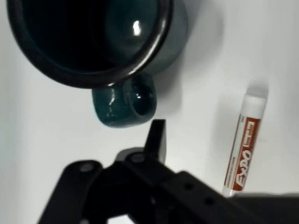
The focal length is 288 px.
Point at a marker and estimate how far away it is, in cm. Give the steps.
Location: (245, 147)
Endpoints: (234, 137), (255, 143)
Size in pixels = sqrt((255 - 234)**2 + (143 - 137)**2) = 22 px
Actual size ~ 1.8 cm
Depth = focal length * actual size / size in pixels = 288 * 1.8 / 22 = 23.6 cm
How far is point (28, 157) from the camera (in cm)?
28.9
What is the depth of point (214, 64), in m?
0.253
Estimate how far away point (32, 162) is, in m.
0.289
